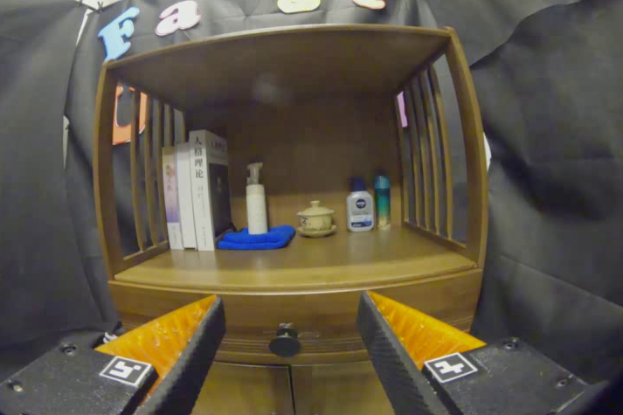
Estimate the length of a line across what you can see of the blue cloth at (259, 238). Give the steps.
Physical size ≈ 15.6 cm
Edge pixels: (218, 243), (294, 235)
Size in pixels = √((294 − 218)² + (243 − 235)²) = 76 px
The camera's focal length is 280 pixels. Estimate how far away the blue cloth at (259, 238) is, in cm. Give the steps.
Distance from the camera = focal length × physical size ÷ size in pixels = 280 × 15.6 ÷ 76 = 57.5 cm
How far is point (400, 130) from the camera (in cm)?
62.1
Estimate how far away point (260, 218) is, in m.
0.64
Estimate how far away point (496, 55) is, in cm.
68.8
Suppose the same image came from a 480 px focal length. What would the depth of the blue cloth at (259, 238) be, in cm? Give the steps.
Distance from the camera = focal length × physical size ÷ size in pixels = 480 × 15.6 ÷ 76 = 98.5 cm
